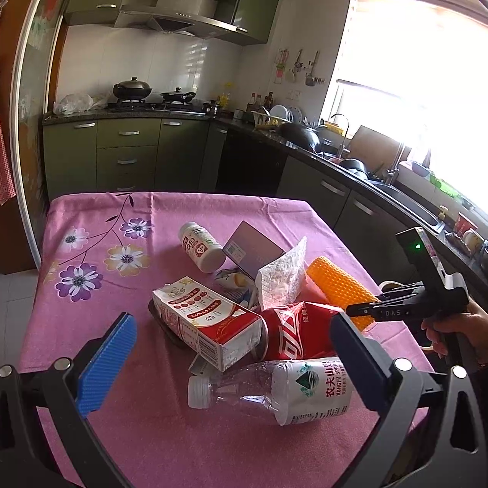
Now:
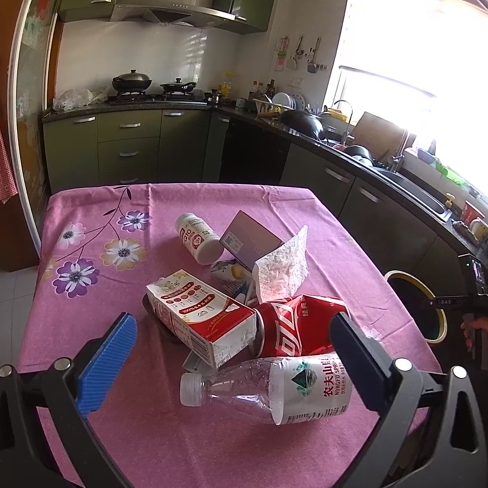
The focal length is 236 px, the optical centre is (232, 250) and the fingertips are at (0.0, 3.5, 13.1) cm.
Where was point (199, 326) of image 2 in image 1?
[208, 329]
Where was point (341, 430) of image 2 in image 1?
[342, 432]
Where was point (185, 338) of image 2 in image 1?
[192, 342]
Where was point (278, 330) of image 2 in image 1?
[281, 335]
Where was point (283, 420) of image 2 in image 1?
[287, 421]
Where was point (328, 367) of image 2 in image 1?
[329, 369]
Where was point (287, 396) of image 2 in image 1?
[292, 397]
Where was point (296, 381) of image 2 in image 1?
[300, 382]
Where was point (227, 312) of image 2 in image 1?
[234, 317]
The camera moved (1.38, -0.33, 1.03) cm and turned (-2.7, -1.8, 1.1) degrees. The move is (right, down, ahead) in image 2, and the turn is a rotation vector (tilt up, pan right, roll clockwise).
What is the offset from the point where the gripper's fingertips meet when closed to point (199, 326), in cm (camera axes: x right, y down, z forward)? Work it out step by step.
In image 1: (208, 329)
Lens distortion: small
With the camera's turn undone = (208, 329) rotated by (2.7, 1.8, -1.1) degrees = (217, 317)
Disparity in x = 217 − 199 = 18 px
Pixels from centre = 217 − 232 = -15 px
Depth = (focal length × move right − pixels from centre × move ahead) / disparity = (236 × 1.38 − (-15) × 1.03) / 18 = (325.68 − (-15.45)) / 18 = 341.13 / 18 = 19.0 cm
Right of the camera ≈ -2.8 cm
Down from the camera ≈ 6.4 cm
Offset = (right, down, depth) − fingertips = (-2.8, 6.4, 19.0) − (0.0, 3.5, 13.1) = (-2.8, 2.9, 5.9) cm
Between the fingers? no
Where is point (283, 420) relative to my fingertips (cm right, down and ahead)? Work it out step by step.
In image 1: (287, 421)
Lens distortion: large, but it mostly cancels out here
With the camera's turn undone = (287, 421) rotated by (2.7, 1.8, -1.1) degrees = (296, 405)
Disparity in y = 405 − 420 = -15 px
Pixels from centre = 405 − 250 = 155 px
Depth = (focal length × move down − pixels from centre × move ahead) / disparity = (236 × (-0.33) − 155 × 1.03) / (-15) = (-77.88 − 159.65) / (-15) = -237.53 / (-15) = 15.8 cm
Right of the camera ≈ 4.3 cm
Down from the camera ≈ 14.5 cm
Offset = (right, down, depth) − fingertips = (4.3, 14.5, 15.8) − (0.0, 3.5, 13.1) = (4.3, 11.0, 2.7) cm
Between the fingers? no
